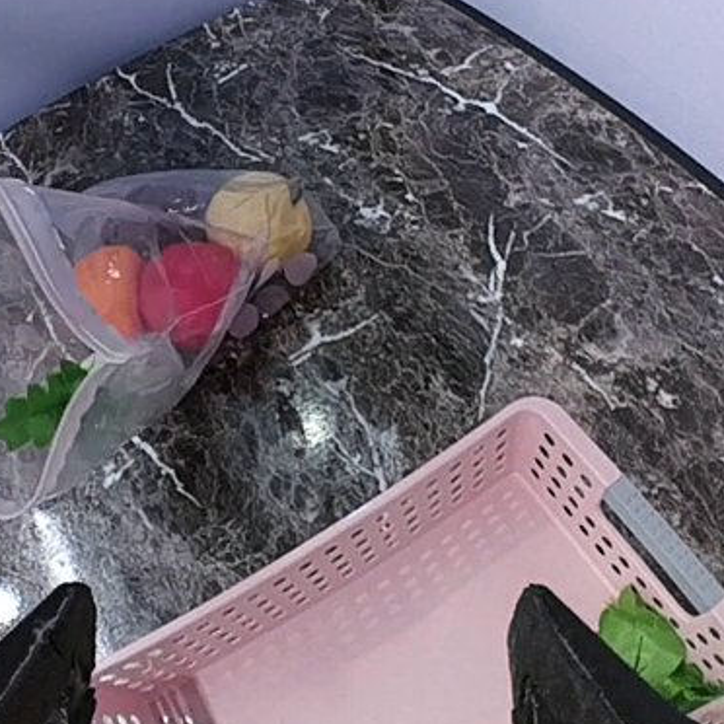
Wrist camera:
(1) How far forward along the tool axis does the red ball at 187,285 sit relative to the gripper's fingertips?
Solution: About 32.3 centimetres
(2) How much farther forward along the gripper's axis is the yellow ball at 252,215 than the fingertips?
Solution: About 37.9 centimetres
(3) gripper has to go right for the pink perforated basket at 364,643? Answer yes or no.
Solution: Yes
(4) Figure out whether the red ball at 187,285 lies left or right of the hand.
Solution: Left
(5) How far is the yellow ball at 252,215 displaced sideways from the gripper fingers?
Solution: 3.6 centimetres left
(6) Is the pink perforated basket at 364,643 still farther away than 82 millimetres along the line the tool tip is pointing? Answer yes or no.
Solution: Yes
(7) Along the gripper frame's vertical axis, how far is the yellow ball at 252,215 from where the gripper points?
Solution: 6.9 centimetres down
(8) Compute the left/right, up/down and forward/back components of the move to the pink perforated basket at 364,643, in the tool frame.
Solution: 3.5 centimetres right, 24.0 centimetres down, 15.6 centimetres forward
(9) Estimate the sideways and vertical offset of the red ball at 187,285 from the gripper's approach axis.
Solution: 7.5 centimetres left, 9.7 centimetres down
